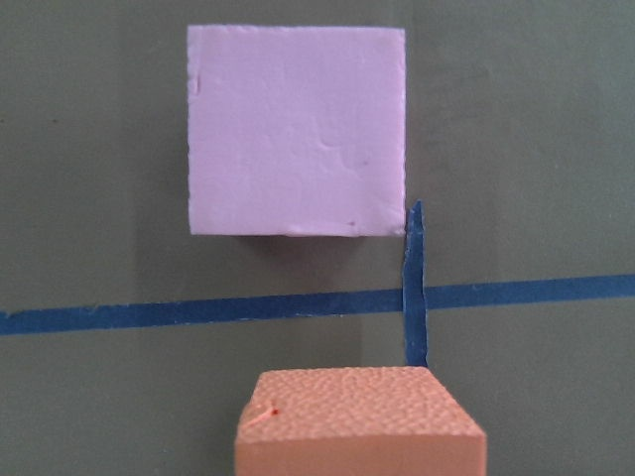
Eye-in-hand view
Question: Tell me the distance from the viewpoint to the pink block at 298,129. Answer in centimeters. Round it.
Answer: The depth is 13 cm.

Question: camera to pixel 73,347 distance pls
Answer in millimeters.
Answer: The depth is 185 mm.

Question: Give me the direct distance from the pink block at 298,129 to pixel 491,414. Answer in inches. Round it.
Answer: My estimate is 6 in.

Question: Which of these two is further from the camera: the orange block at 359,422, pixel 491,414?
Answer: It's pixel 491,414.

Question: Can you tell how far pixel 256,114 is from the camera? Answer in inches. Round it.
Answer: 5 in or so.

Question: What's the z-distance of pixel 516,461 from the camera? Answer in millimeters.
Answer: Depth: 196 mm.

